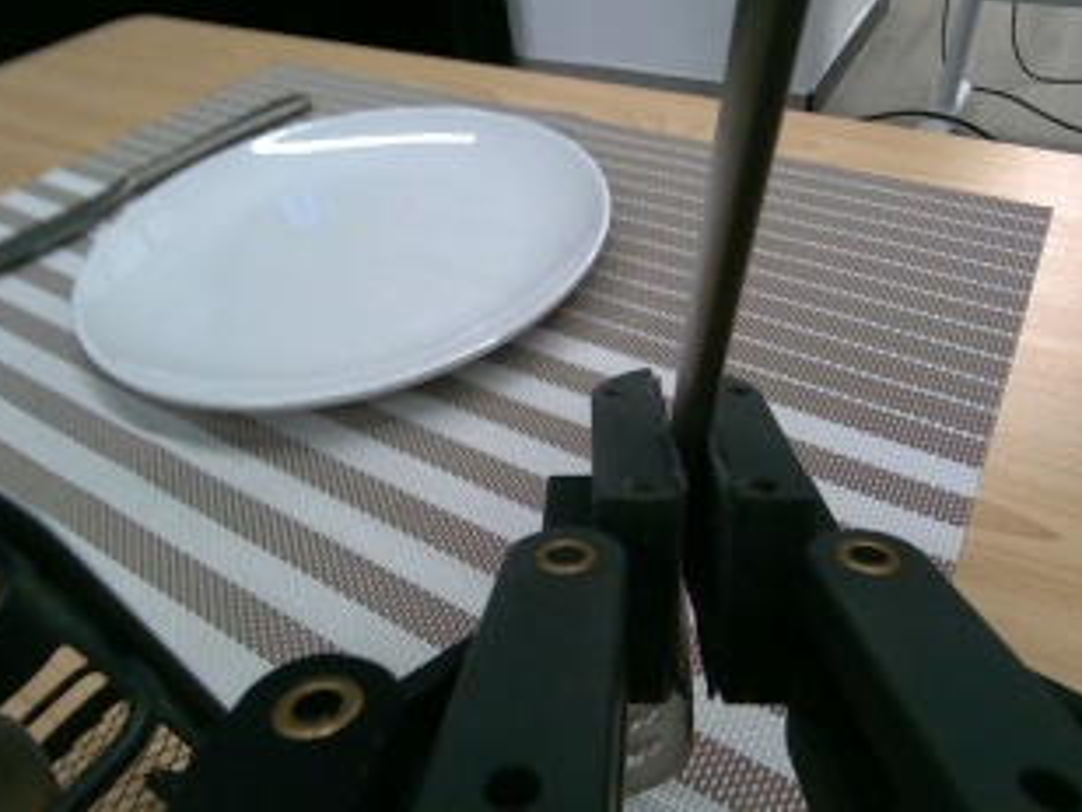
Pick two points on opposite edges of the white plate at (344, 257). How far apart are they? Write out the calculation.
True span ≈ 19.5 cm
Edge pixels: (75, 325), (609, 192)
Span in the image = √((609 - 75)² + (325 - 192)²) = 550 px
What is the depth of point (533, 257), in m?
0.290
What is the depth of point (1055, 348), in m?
0.245
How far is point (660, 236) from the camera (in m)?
0.305
